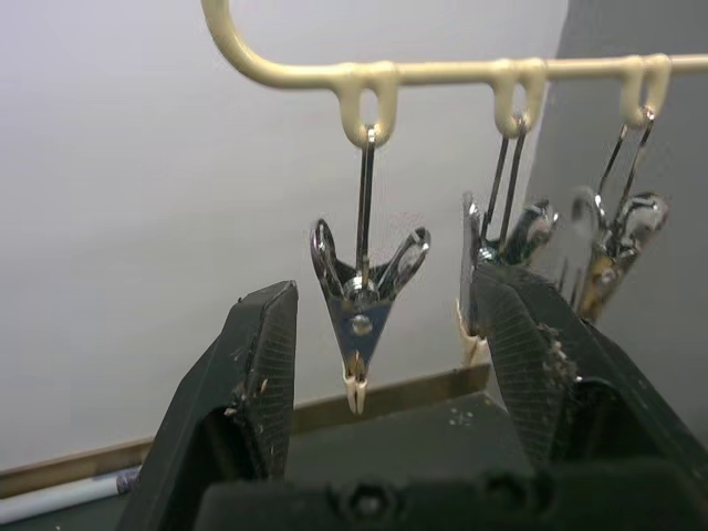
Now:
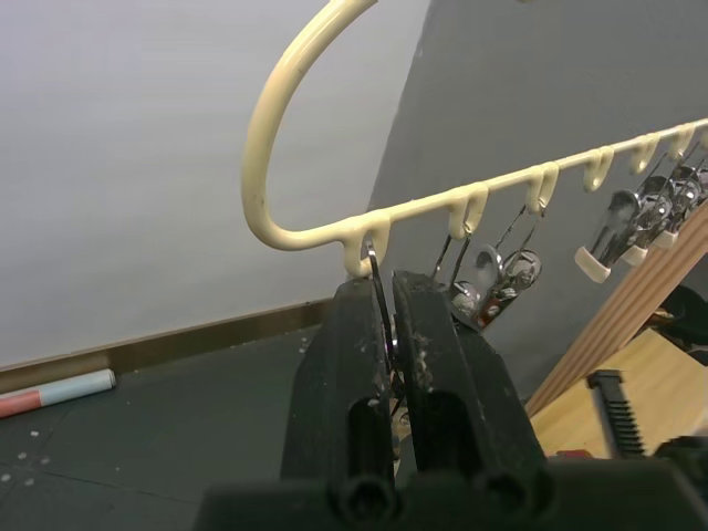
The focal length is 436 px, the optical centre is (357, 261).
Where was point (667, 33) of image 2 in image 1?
out of view
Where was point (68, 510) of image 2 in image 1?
out of view
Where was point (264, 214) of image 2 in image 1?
moved
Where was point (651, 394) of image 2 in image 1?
out of view
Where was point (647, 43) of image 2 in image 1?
out of view
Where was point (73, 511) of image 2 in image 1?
out of view
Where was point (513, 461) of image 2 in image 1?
on the gripper
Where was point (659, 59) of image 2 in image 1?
out of view
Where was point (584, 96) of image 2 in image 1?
out of view
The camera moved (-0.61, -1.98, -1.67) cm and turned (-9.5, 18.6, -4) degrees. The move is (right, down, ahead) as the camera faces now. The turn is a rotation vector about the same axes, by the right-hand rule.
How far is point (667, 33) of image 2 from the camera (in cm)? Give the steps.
Same point in image 1: out of view, so can't triangulate
Estimated depth ~ 60.4 cm
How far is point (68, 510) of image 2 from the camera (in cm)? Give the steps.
Same point in image 1: out of view, so can't triangulate
Estimated depth ~ 77.0 cm
